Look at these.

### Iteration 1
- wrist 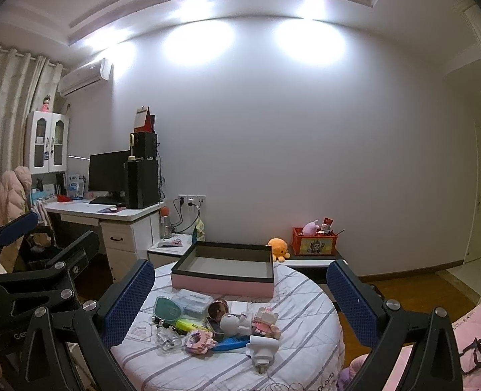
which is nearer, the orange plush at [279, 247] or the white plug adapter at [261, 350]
The white plug adapter sits closer.
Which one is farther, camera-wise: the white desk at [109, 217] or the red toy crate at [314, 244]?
the red toy crate
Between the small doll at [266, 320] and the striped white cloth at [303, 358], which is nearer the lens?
Going with the striped white cloth.

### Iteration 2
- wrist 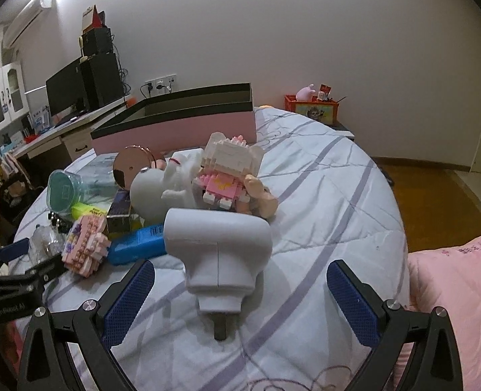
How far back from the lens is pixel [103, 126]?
I'd say 0.31 meters.

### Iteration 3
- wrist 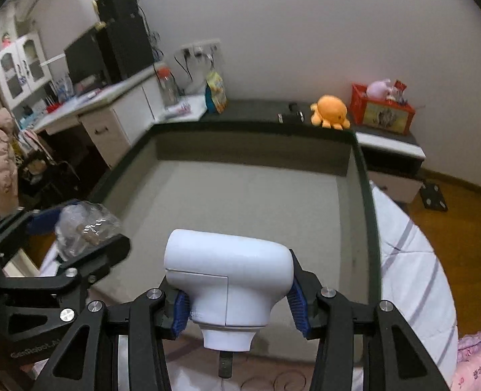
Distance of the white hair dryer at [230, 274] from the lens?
Somewhere near 0.08 meters.
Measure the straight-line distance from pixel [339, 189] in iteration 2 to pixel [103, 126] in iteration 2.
Close to 0.39 meters.
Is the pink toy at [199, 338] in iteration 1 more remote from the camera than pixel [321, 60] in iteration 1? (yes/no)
no
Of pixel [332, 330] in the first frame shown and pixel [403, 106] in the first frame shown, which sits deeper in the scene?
I'd go with pixel [403, 106] in the first frame shown.
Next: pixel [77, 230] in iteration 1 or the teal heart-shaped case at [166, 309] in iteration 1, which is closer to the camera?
Closer: the teal heart-shaped case at [166, 309] in iteration 1
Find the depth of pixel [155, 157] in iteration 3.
Around 0.29 meters.
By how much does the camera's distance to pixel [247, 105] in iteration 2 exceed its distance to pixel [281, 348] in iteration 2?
0.17 meters.
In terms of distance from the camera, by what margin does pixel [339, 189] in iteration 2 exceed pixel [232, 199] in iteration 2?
About 0.04 meters further away.
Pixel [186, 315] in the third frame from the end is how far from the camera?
Looks like 0.40 meters.
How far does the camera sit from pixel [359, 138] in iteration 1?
Looks like 1.51 meters.
